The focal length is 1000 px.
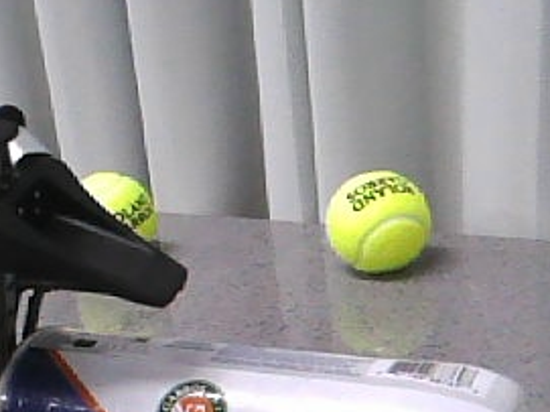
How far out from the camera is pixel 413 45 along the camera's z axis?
2.385 ft

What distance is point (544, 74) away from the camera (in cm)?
66.7

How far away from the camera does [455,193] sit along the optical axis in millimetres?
745

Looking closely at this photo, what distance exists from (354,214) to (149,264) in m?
0.283

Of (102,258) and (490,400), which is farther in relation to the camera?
(102,258)

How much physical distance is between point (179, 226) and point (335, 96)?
167 millimetres

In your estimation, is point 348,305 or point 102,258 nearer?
point 102,258

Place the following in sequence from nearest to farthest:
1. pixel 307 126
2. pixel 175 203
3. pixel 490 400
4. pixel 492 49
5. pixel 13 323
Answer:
pixel 490 400 → pixel 13 323 → pixel 492 49 → pixel 307 126 → pixel 175 203

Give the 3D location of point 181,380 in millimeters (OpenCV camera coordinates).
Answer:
(-35, 66, 373)

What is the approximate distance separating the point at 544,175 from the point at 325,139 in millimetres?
164

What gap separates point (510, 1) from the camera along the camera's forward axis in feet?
2.192

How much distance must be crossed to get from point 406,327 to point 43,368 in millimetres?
250

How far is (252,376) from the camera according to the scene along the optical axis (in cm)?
36.7

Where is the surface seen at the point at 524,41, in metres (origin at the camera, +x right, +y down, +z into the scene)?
(0.162, -0.106, 0.671)

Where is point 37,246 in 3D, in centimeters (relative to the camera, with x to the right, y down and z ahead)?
(-8.8, 1.5, 36.6)

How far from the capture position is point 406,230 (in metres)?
0.638

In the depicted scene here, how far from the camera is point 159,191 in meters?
0.852

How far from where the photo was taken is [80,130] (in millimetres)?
879

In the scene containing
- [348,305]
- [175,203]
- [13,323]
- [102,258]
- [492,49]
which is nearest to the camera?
[102,258]

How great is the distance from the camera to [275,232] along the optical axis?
2.528 feet

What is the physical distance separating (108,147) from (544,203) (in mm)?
381

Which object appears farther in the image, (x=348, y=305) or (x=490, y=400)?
(x=348, y=305)
